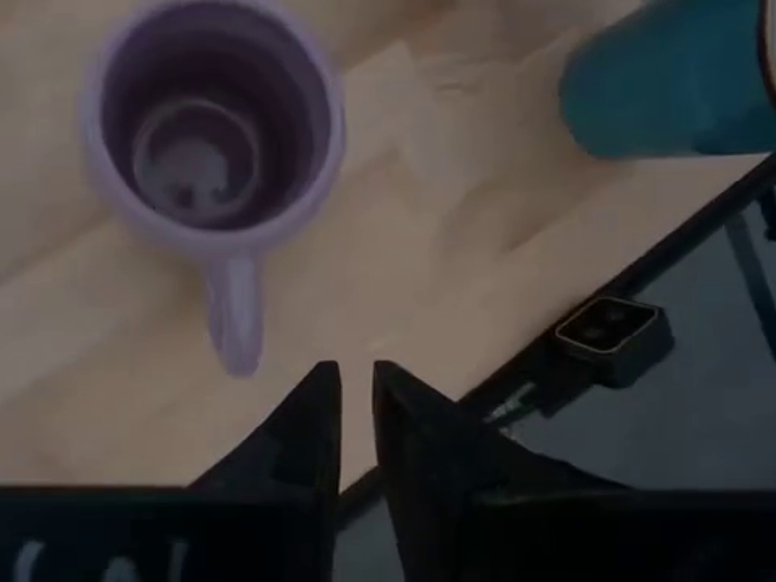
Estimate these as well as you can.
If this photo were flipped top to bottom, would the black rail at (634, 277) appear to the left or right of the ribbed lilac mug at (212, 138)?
right
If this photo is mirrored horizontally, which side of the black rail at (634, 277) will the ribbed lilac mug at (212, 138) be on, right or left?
right
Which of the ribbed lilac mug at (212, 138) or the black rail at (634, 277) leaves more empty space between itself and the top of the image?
the black rail
